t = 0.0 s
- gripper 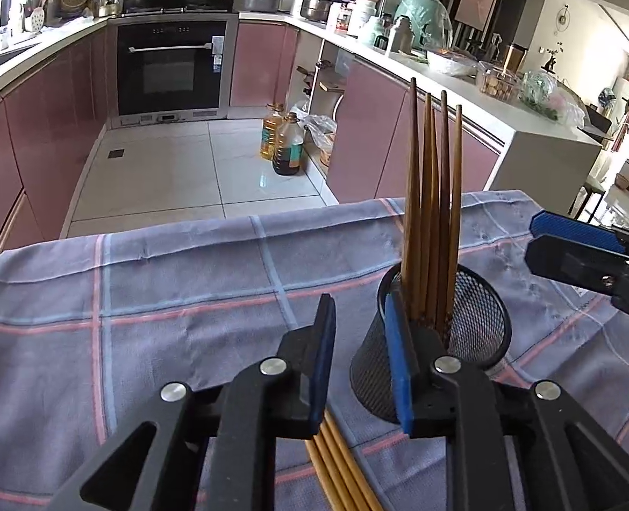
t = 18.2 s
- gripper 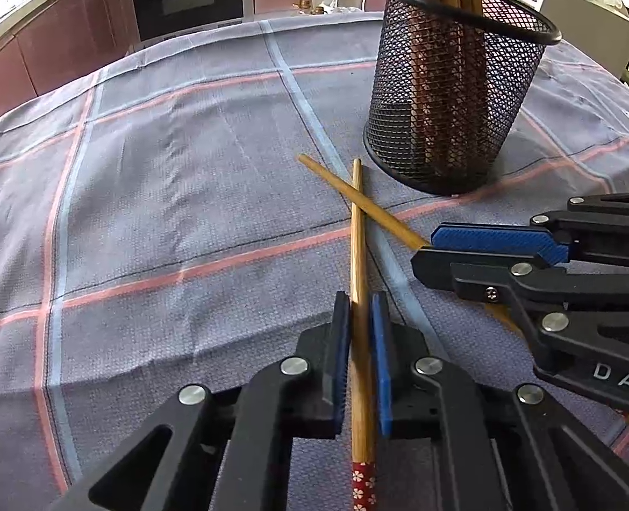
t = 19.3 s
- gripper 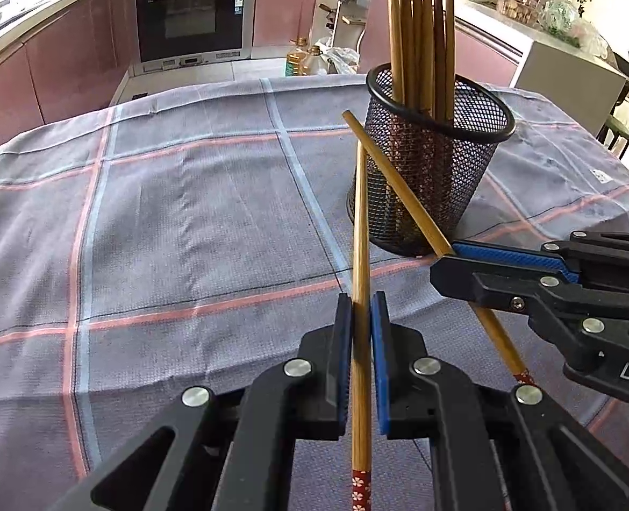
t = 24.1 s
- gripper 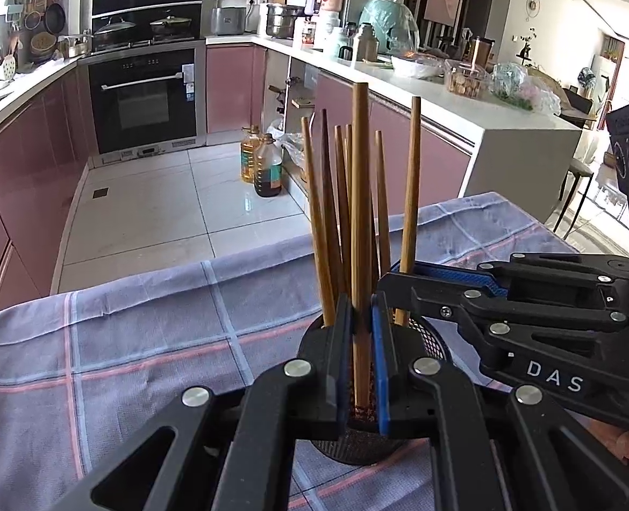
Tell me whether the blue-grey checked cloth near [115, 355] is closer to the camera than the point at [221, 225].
yes
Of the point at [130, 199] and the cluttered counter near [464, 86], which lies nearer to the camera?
the cluttered counter near [464, 86]
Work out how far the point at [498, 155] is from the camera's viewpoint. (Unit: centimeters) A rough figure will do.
65 centimeters
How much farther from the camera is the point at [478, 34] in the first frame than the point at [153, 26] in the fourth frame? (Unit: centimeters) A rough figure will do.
111 centimeters
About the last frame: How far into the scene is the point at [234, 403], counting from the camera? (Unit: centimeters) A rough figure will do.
8 centimeters
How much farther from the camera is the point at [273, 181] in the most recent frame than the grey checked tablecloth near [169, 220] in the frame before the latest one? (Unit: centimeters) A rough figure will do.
159 centimeters
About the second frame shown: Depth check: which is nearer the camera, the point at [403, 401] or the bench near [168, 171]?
the point at [403, 401]
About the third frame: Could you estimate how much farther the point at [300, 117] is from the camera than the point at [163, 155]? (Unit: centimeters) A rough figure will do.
5 centimeters
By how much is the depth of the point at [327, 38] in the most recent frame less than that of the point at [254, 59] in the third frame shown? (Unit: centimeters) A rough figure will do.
80 centimeters
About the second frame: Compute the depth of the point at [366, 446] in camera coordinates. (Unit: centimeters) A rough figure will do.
10 centimeters
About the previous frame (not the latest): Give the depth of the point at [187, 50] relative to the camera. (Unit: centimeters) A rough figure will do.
188 centimeters
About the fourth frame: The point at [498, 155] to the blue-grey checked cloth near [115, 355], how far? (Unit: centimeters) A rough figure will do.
79 centimeters
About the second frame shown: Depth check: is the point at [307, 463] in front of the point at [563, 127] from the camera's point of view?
yes
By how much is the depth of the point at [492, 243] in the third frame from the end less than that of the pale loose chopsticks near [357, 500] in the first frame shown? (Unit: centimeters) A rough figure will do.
6 centimeters
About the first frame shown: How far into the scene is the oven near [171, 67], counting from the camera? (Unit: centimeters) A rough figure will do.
181 centimeters
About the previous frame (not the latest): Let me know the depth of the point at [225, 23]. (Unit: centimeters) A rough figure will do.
180 centimeters
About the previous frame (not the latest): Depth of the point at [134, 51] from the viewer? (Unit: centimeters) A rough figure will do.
171 centimeters
